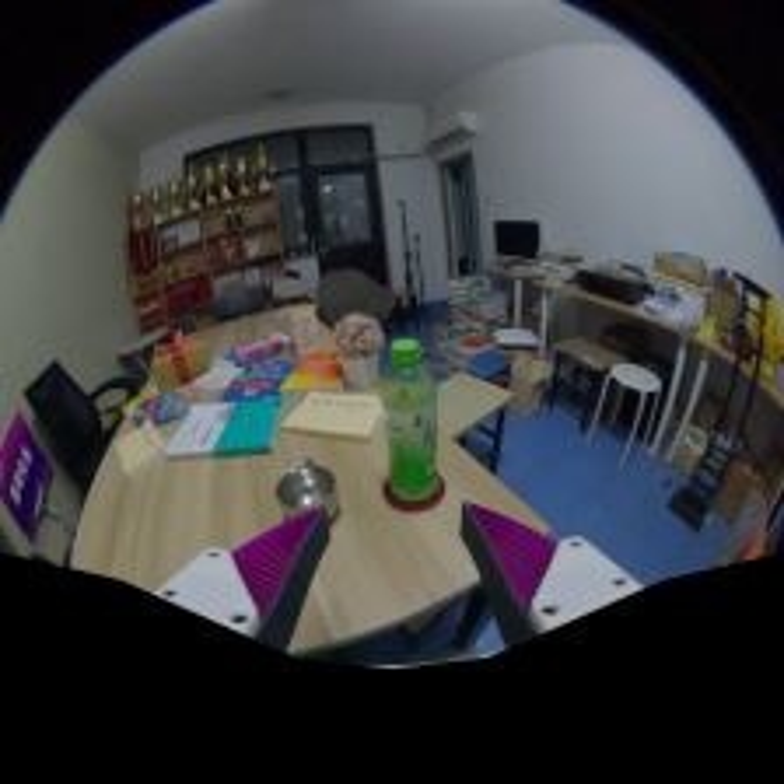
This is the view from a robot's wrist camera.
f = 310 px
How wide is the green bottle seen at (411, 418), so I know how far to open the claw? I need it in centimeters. The green bottle seen at (411, 418): about 5.3 cm.
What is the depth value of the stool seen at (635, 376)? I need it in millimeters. 1198 mm, roughly.
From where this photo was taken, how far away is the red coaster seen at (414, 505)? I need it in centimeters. Looks like 38.3 cm.
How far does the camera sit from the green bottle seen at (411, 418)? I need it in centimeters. 32.2 cm or so.
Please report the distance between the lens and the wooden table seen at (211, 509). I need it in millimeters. Roughly 390 mm from the viewpoint.
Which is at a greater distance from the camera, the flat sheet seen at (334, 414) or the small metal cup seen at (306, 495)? That would be the flat sheet.
